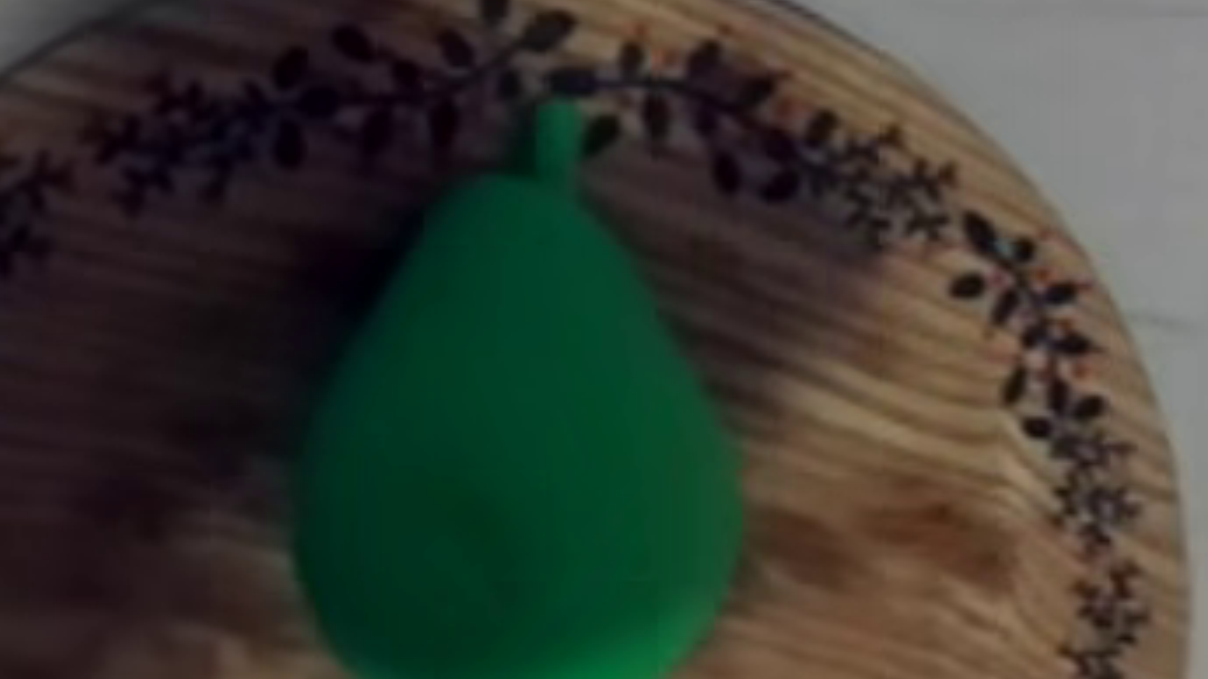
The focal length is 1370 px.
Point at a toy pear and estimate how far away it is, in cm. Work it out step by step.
Position in the image: (512, 481)
Edge pixels: (291, 543), (685, 361)
Span in the image = √((685 − 291)² + (543 − 361)²) = 434 px
Real span ≈ 5.9 cm
Distance = focal length × real span / span in the image = 1370 × 5.9 / 434 = 18.6 cm
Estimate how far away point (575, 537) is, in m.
0.17
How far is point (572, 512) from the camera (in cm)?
17.3
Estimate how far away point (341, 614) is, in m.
0.18
